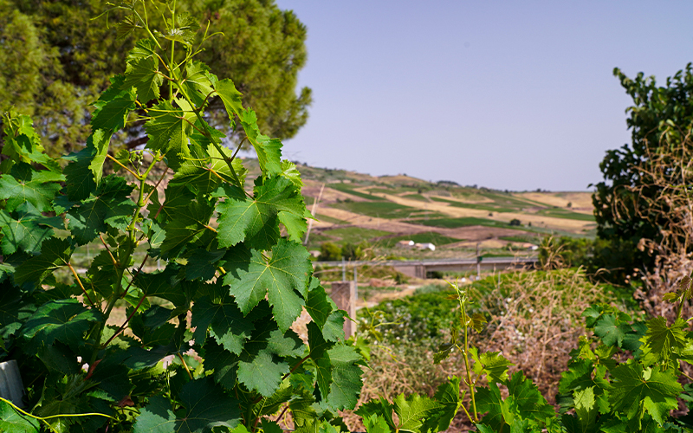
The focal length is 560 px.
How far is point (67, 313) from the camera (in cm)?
106.0
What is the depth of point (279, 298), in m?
0.919
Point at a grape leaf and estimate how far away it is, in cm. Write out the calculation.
Position in the image: (270, 280)
Opposite edges: (228, 272), (307, 286)
Size in the image = √((307 - 228)² + (286 - 272)²) = 80 px
Physical size ≈ 13.2 cm
Distance = focal length · physical size / size in the image = 560 · 13.2 / 80 = 92.4 cm
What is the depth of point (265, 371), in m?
0.944
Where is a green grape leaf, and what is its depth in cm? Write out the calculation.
Position in the image: (261, 214)
Opposite edges: (219, 225), (303, 203)
Size in the image = √((303 - 219)² + (225 - 203)²) = 87 px
Physical size ≈ 14.3 cm
Distance = focal length · physical size / size in the image = 560 · 14.3 / 87 = 92.0 cm
